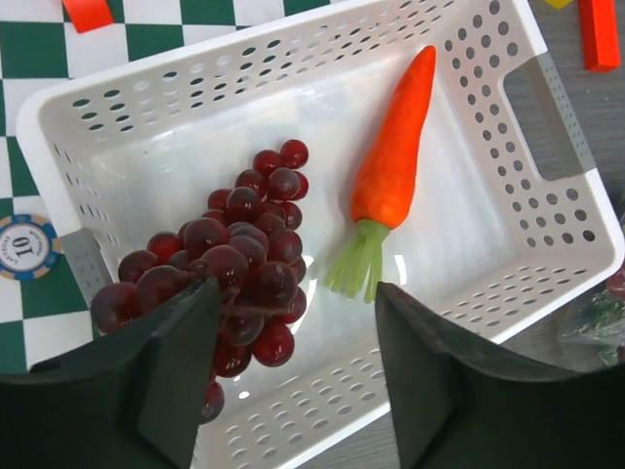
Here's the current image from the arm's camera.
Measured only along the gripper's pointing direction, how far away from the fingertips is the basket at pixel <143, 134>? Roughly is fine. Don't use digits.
one hundred forty millimetres
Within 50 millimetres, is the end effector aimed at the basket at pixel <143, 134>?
no
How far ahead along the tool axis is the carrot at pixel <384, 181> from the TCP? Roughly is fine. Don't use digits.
one hundred twenty-two millimetres
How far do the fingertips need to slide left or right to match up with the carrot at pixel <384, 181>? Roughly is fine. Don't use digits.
right fifty-seven millimetres
